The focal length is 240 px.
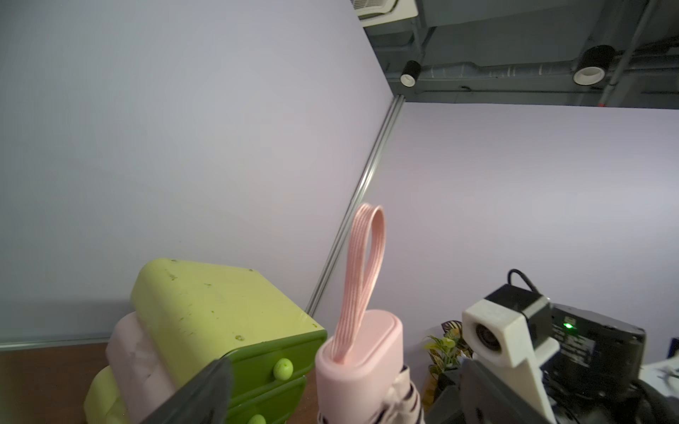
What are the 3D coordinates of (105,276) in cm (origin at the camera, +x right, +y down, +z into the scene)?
(-44.6, 8.1, 45.3)

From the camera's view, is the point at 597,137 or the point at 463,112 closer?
the point at 597,137

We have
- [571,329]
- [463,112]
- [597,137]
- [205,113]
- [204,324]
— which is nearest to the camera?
[571,329]

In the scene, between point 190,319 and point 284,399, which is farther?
point 284,399

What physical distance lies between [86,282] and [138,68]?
1.201 ft

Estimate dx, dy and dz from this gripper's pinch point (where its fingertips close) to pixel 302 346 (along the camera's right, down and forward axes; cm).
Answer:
(-5.0, 9.7, 22.6)

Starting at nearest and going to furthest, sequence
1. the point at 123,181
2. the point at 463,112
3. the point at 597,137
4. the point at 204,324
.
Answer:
1. the point at 204,324
2. the point at 123,181
3. the point at 597,137
4. the point at 463,112

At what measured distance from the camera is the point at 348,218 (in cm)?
95.2

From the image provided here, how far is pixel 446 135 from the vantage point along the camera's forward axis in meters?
0.833

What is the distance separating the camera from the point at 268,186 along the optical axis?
65.9 centimetres

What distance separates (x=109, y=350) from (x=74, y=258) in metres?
0.221

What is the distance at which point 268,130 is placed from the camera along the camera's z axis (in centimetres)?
60.8

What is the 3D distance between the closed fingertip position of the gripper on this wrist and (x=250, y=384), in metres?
0.225

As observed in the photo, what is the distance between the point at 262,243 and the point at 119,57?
45.6cm

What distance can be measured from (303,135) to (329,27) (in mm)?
279

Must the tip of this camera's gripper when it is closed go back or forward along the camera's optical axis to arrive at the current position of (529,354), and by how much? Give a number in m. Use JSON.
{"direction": "forward", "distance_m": 0.050}

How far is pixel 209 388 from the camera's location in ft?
0.249

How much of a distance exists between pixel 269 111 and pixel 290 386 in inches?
21.90

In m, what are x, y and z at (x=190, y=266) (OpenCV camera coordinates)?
(-0.211, 0.049, 0.335)

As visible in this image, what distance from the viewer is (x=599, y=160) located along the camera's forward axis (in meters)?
0.610

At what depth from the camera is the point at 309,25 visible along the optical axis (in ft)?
2.001

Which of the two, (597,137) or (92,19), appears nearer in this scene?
(92,19)

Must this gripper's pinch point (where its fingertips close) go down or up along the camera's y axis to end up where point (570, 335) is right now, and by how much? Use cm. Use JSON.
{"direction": "down", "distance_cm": 2.9}

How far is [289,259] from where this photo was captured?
2.632ft

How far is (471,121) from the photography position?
0.802 metres

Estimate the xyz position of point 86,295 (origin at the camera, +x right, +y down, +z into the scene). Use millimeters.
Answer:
(-470, 111, 439)

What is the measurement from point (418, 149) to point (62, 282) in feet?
3.169
